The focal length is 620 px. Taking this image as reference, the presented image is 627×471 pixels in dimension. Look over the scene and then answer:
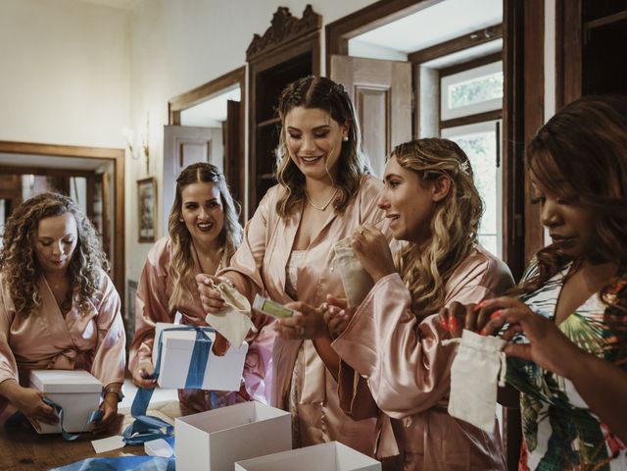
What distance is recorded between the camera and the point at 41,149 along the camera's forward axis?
6.29 meters

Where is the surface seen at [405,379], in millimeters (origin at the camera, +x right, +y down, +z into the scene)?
(181, 283, 1230)

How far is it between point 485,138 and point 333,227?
2.91m

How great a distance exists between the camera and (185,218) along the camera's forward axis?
2.52m

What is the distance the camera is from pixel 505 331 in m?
1.05

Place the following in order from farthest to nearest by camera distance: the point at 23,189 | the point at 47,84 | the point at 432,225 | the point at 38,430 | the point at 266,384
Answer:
the point at 23,189
the point at 47,84
the point at 266,384
the point at 38,430
the point at 432,225

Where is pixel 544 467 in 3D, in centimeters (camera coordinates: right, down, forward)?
(40, 41, 110)

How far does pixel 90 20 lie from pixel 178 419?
6.31 metres

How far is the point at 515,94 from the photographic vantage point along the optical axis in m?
2.62

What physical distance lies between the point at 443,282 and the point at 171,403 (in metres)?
1.14

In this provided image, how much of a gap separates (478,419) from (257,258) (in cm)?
108

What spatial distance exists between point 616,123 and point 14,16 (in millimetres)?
6497

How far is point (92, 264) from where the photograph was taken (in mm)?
2256

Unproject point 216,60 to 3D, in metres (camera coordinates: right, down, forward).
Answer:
(-0.81, -1.46, 5.20)

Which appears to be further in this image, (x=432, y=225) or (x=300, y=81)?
(x=300, y=81)

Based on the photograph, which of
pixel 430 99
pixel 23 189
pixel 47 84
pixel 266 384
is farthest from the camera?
pixel 23 189

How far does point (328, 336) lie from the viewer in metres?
1.45

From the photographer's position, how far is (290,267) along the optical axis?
186 centimetres

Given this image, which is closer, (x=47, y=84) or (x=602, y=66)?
(x=602, y=66)

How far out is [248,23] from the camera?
470cm

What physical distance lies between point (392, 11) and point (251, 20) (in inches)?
66.7

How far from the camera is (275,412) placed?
1.42 metres

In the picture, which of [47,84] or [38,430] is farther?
[47,84]
